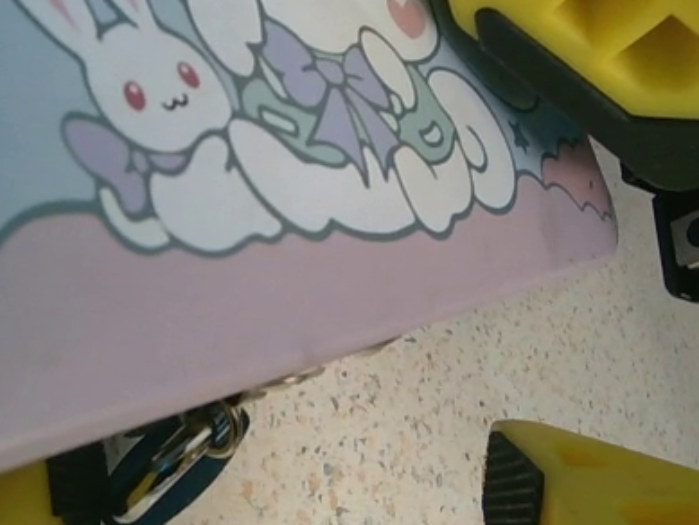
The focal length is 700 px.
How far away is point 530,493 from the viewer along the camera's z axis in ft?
0.270

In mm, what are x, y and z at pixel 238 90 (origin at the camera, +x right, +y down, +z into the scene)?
(-10, -15, 59)

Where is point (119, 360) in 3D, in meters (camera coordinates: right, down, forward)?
(-0.014, 0.006, 0.042)

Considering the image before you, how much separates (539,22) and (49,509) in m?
0.081

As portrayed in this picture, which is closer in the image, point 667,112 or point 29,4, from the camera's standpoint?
point 29,4

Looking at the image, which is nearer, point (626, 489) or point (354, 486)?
point (626, 489)

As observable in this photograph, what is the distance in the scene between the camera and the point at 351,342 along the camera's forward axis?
0.204 ft

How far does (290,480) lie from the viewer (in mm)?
155

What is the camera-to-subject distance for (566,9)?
8.7 cm

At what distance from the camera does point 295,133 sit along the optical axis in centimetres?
6.4

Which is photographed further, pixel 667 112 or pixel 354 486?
pixel 354 486

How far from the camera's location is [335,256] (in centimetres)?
6.3

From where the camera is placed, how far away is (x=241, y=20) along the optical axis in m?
0.063

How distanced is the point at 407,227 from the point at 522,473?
0.032 meters

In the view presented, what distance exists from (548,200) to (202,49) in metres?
0.066

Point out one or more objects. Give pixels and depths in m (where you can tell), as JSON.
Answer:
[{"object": "speckled beige table", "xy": [405, 479], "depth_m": 0.186}, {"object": "tiny grey metal padlock", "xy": [178, 459]}]

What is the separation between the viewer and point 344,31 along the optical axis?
76 millimetres

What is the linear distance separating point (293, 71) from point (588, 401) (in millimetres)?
261
